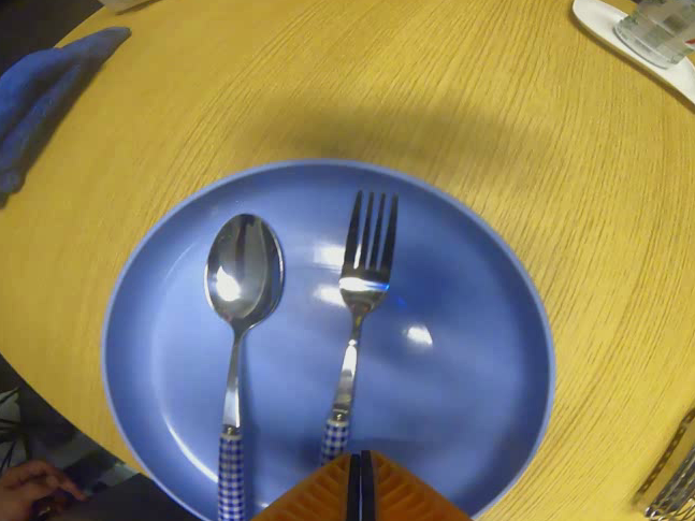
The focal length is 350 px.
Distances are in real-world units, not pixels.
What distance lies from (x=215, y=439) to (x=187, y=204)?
13.4cm

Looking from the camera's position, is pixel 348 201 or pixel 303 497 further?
pixel 348 201

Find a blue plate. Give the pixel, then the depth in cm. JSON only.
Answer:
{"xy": [463, 368], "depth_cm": 14.5}

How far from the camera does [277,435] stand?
150 mm

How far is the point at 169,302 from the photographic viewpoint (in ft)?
0.533

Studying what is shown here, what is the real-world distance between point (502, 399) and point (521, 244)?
0.280 feet

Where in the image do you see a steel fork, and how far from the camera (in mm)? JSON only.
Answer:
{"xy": [360, 283], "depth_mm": 154}

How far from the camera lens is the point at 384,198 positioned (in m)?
0.148

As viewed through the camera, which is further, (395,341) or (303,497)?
(395,341)

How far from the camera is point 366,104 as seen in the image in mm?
178

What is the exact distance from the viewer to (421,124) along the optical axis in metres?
0.172

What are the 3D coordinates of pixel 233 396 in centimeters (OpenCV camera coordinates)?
(-5.6, 7.3, 15.1)

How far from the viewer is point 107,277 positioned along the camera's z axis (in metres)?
0.190

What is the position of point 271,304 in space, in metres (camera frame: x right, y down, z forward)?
(-0.035, 0.023, 0.159)

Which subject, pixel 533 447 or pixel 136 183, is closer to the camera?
pixel 533 447

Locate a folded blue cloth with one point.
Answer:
(17, 121)

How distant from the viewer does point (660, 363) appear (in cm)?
13.6

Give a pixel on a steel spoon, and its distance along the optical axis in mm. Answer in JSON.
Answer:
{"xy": [241, 293], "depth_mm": 157}

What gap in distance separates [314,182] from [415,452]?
14.9 centimetres

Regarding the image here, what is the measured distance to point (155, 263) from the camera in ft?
0.501

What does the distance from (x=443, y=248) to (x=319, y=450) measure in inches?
4.88

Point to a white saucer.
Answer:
(601, 24)
